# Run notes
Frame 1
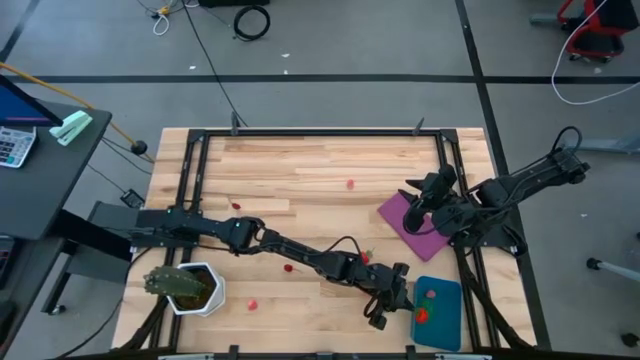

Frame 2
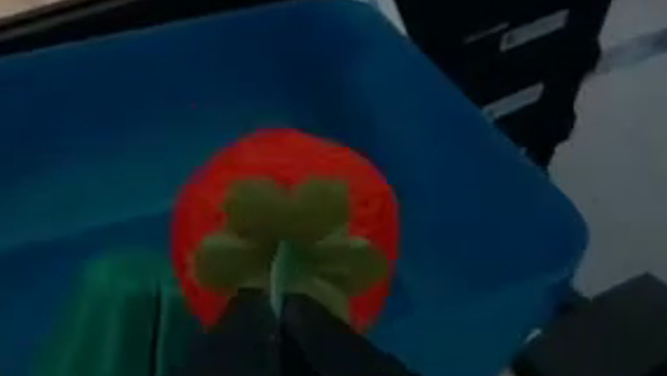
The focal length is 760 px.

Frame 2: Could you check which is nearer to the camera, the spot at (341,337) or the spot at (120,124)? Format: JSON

{"value": "spot at (341,337)"}

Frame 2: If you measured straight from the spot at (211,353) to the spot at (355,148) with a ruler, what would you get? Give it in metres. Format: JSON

{"value_m": 0.154}

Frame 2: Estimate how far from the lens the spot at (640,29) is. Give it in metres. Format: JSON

{"value_m": 1.624}

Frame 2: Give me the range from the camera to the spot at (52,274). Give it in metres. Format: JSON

{"value_m": 0.223}

